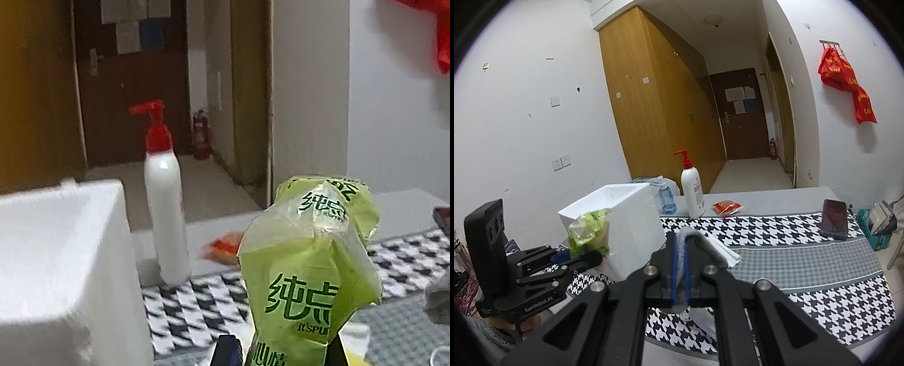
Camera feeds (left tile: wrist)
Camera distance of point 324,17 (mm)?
I'd say 1537 mm.

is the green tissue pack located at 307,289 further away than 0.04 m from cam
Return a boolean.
true

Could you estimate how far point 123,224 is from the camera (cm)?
The camera is 28.1 cm from point 123,224.

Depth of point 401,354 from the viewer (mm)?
About 319 mm from the camera.

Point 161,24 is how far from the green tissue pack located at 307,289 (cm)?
The distance is about 396.6 cm.

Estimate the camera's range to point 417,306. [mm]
Depth: 383 mm.

